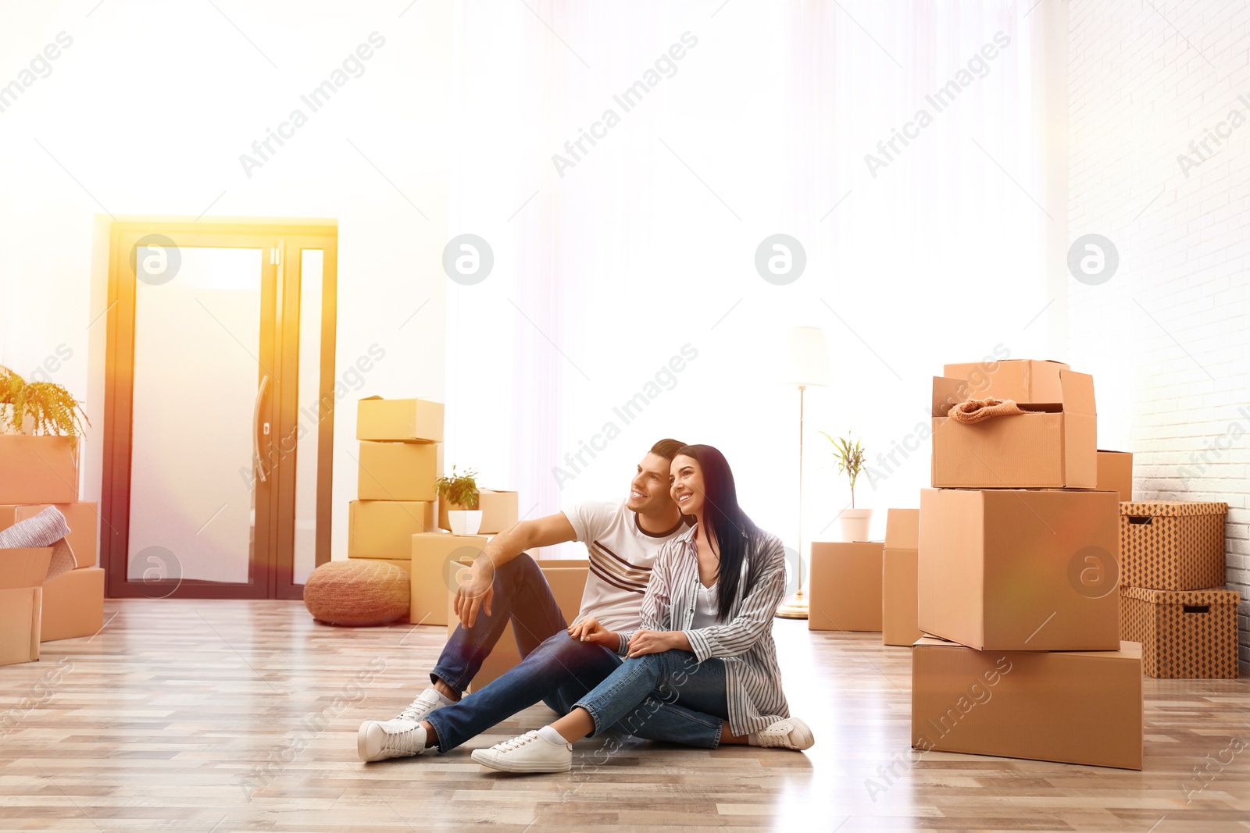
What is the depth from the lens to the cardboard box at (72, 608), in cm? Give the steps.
Edges: (74, 569), (73, 637)
Actual span across the view ≈ 29.0 cm
Apparent span = √((74 − 73)² + (637 − 569)²) = 68 px
Focal length ≈ 910 px
Distance from the camera = focal length × actual span / apparent span = 910 × 29.0 / 68 = 388.1 cm
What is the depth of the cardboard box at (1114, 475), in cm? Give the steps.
Edges: (1120, 451), (1120, 501)
Actual span across the view ≈ 21.6 cm
Apparent span = 501 − 451 = 50 px
Distance from the camera = focal length × actual span / apparent span = 910 × 21.6 / 50 = 393.1 cm
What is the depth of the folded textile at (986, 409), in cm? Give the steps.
Edges: (947, 415), (1016, 402)
Actual span across the view ≈ 17.7 cm
Apparent span = √((1016 − 947)² + (415 − 402)²) = 70 px
Distance from the camera = focal length × actual span / apparent span = 910 × 17.7 / 70 = 230.1 cm
